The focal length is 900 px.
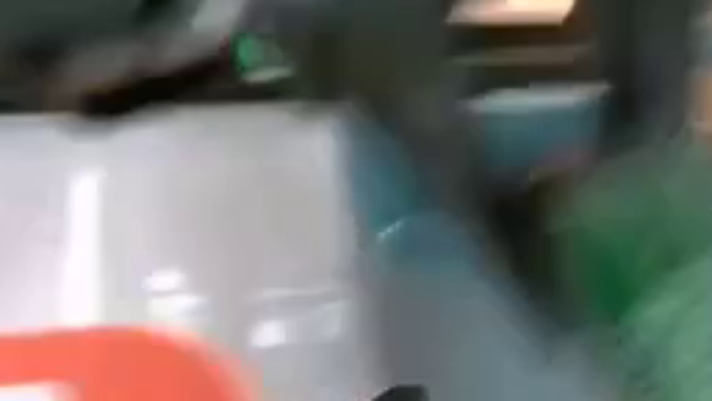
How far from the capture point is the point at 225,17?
0.552 ft

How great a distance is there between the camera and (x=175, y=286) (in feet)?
1.670

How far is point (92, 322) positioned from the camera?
0.490 metres

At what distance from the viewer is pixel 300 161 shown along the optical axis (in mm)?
594

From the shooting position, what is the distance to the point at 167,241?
1.758ft

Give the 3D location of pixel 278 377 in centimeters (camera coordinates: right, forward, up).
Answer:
(-3.7, 46.1, -8.9)

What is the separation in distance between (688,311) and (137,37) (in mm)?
103

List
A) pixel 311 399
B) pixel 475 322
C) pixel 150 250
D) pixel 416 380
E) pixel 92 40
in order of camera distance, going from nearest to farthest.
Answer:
pixel 92 40 < pixel 475 322 < pixel 416 380 < pixel 311 399 < pixel 150 250

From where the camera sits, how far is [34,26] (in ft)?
0.516

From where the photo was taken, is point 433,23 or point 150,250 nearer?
point 433,23

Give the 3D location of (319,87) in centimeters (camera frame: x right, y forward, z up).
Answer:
(-0.5, 16.9, 2.0)

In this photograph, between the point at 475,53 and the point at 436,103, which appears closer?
the point at 436,103

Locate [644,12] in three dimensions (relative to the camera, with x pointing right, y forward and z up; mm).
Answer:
(54, 165, 36)

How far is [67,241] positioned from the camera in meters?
0.534

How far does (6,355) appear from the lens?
326 millimetres

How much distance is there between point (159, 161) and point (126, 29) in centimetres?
43.7

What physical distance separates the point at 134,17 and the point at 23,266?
15.39 inches

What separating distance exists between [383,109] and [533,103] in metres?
0.363

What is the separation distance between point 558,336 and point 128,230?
1.361 feet

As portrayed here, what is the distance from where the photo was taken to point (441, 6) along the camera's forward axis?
0.166 m

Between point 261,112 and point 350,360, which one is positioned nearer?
point 350,360

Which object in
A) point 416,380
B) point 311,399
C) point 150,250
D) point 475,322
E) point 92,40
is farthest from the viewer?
point 150,250

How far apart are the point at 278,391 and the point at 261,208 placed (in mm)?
137
